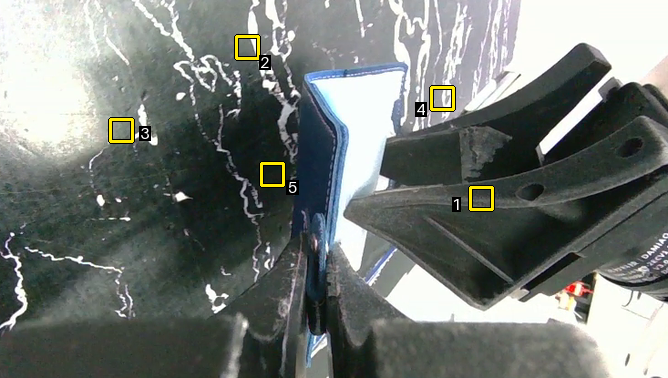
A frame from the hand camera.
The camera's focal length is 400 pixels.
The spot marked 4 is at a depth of 41.0 centimeters.
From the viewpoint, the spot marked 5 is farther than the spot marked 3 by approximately 7.6 centimeters.
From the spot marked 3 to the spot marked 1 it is 14.0 centimeters.
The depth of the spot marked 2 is 18.1 centimeters.
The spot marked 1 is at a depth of 16.1 centimeters.
